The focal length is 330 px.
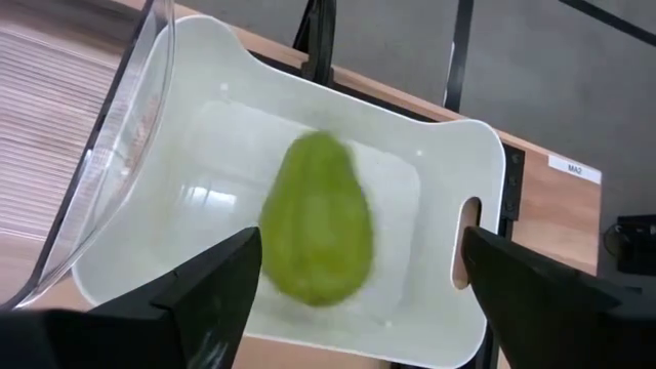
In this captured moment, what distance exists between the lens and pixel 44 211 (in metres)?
0.20

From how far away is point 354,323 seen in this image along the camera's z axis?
0.704 feet

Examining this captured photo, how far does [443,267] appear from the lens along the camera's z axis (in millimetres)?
210

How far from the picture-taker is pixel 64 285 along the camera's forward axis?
0.633 feet

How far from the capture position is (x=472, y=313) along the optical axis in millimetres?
186

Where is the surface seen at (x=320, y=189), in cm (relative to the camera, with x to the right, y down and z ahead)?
(-0.6, 0.1, 18.7)

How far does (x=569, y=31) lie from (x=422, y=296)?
1976mm

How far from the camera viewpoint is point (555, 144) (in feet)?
4.83

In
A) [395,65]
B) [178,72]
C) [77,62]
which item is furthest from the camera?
[395,65]

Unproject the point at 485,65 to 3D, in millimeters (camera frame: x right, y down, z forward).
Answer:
(665, -526, 1431)

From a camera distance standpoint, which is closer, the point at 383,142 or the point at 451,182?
the point at 451,182

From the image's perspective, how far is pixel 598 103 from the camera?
159.5cm

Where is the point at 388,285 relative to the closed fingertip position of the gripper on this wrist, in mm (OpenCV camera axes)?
(31, 52, 129)

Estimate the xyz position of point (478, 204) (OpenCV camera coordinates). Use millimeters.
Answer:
(93, 11, 210)

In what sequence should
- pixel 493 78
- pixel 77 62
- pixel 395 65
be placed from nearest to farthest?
1. pixel 77 62
2. pixel 395 65
3. pixel 493 78

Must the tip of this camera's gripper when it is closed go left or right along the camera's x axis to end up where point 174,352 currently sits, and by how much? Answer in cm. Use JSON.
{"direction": "left", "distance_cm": 3.8}

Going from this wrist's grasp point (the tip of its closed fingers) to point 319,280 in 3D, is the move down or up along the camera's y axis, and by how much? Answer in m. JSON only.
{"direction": "down", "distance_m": 0.031}

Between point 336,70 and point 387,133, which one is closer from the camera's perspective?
point 387,133

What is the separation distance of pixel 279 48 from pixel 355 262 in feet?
0.54

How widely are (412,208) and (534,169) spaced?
0.14m

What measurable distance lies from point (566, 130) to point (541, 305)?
5.859 feet

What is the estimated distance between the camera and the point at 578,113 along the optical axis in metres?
1.54

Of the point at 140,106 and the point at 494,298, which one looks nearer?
the point at 494,298

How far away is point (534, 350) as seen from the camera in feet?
0.24

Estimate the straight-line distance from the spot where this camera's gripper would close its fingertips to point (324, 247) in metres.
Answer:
0.07

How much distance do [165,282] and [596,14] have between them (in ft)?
7.60

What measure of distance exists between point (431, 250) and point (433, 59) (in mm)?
1310
